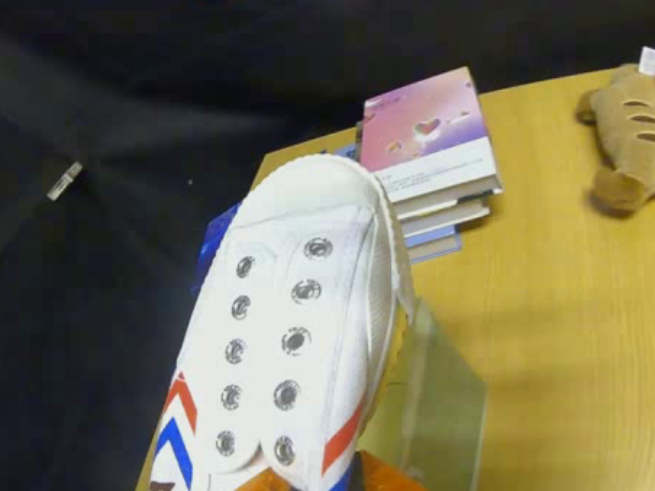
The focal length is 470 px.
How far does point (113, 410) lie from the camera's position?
93.8cm

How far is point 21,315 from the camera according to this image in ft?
2.735

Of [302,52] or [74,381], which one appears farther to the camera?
[74,381]

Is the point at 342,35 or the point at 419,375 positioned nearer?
the point at 419,375

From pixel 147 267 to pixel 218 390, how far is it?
1052 millimetres

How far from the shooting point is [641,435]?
29.8cm

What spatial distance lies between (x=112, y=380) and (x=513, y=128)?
3.238ft

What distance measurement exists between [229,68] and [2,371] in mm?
819

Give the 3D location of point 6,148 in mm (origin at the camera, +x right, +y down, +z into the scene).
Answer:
(-716, -261, 872)

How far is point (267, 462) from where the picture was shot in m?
0.123

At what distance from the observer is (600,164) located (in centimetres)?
51.0

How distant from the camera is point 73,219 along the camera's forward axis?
98.1 centimetres

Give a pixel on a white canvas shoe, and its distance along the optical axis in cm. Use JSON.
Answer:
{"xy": [286, 341], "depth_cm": 14.2}

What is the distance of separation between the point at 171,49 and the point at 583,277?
809 mm

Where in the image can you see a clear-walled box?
[434,412]

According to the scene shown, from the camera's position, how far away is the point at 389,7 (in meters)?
0.669

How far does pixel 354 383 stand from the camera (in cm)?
12.7

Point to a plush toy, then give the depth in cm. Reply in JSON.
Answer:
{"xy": [642, 135], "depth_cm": 41.4}

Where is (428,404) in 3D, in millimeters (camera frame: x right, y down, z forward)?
(63, 114, 278)
